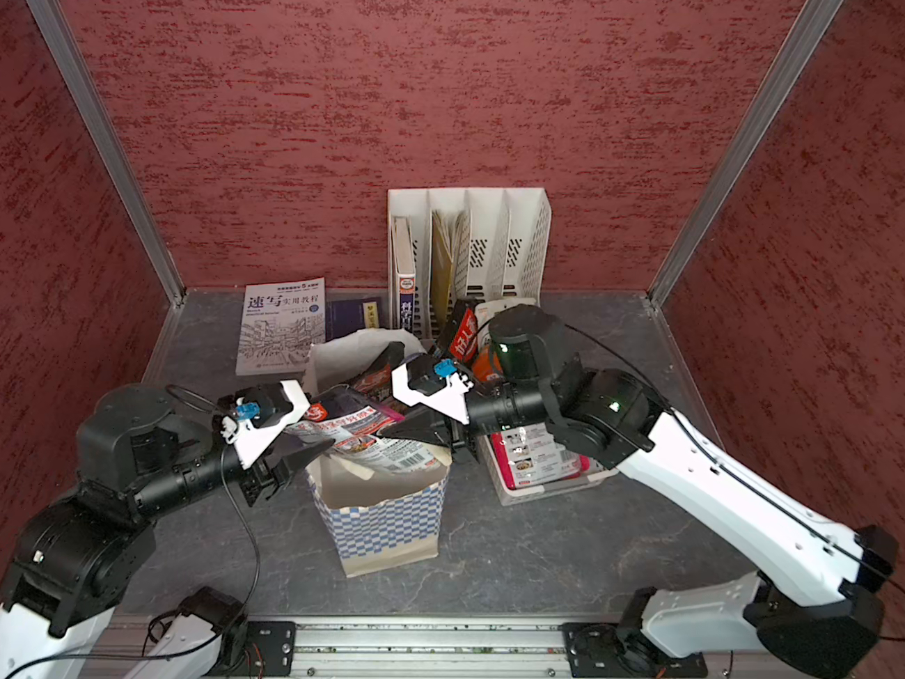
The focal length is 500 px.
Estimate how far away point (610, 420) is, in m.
0.448
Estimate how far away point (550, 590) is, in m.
0.814
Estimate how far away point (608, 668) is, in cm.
73.8
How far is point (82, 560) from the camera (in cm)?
36.7
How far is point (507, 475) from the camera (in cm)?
87.1
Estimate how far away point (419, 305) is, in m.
1.213
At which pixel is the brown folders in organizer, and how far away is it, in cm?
(449, 250), 98.6 cm
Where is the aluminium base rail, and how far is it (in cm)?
(332, 654), 76.5 cm
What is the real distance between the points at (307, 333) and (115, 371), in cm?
39.2
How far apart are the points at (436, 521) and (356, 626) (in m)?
0.230
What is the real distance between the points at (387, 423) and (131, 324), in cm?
75.9
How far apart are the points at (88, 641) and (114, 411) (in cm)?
17.4
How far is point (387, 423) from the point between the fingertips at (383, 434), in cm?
2.3
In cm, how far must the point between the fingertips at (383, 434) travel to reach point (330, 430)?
6.4
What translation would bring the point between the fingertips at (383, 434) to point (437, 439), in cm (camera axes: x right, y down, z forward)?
6.0, -0.1, -3.2
